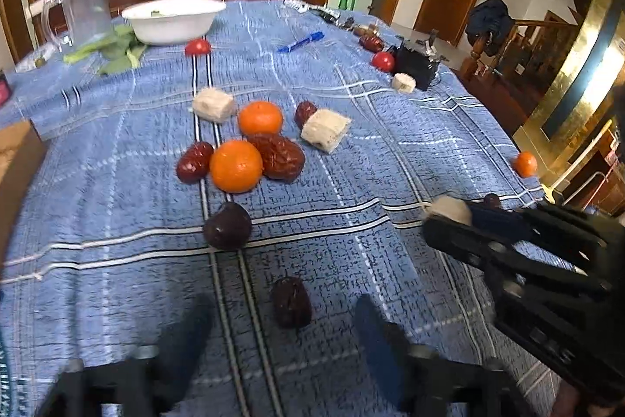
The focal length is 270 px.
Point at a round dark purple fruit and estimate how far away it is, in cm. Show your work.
Pixel: (227, 226)
Edge pixels: (211, 246), (246, 211)
Size in pixels = √((246 − 211)² + (246 − 211)²) = 49 px
Real size ≈ 2.7 cm
Distance from the camera = focal length × real size ÷ size in pixels = 270 × 2.7 ÷ 49 = 14.9 cm
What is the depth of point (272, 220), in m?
0.16
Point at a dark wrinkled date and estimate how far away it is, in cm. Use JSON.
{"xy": [291, 302], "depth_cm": 12.4}
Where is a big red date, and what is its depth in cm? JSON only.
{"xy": [281, 156], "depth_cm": 16.2}
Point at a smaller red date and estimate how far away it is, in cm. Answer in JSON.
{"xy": [195, 161], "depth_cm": 15.9}
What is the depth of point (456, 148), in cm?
21.8
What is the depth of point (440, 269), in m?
0.16
